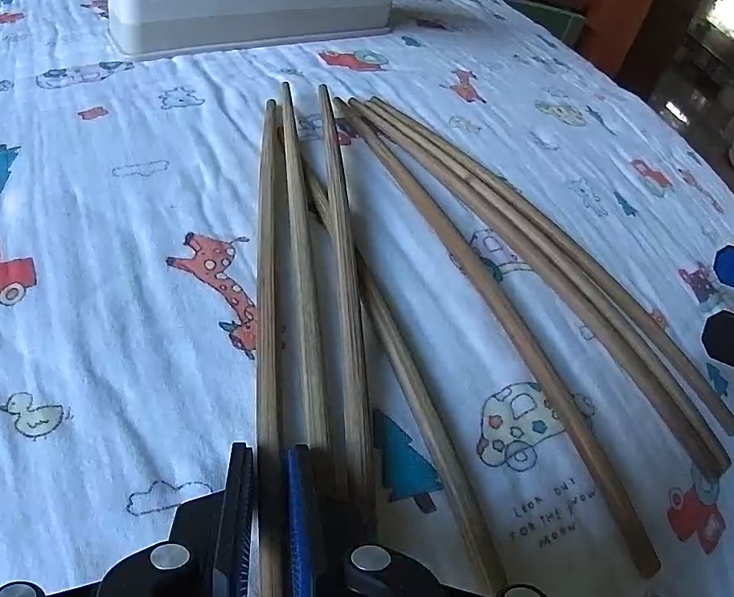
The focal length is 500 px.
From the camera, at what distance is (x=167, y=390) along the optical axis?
0.127 m

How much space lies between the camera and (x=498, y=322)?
173 millimetres

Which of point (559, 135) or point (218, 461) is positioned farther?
point (559, 135)

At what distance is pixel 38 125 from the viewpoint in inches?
7.21

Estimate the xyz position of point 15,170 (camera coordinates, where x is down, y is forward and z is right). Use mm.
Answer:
(-57, 163, -141)

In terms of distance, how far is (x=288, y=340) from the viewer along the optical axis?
0.484 ft

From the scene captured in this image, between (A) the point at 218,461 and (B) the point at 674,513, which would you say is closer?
(A) the point at 218,461

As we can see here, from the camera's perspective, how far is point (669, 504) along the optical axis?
0.482 feet

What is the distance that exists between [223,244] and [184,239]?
0.014 metres

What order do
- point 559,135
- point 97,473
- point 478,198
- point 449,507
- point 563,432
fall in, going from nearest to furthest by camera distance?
point 97,473
point 449,507
point 563,432
point 478,198
point 559,135

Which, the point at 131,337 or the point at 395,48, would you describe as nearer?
the point at 131,337

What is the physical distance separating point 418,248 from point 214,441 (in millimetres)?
103

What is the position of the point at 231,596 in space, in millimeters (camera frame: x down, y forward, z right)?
(48, 68, -20)

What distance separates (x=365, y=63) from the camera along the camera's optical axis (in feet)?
0.919

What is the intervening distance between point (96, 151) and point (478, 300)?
0.163 meters

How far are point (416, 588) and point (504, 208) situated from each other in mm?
171

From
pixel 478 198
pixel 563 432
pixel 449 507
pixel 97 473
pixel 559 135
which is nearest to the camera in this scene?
pixel 97 473

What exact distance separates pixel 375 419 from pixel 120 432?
7.1 centimetres

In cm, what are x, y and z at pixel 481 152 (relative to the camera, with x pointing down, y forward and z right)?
(-7.4, 24.3, 6.1)

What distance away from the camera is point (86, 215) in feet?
0.515

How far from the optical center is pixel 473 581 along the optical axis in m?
0.117

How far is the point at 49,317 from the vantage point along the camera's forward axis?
129 mm

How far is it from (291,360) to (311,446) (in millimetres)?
28
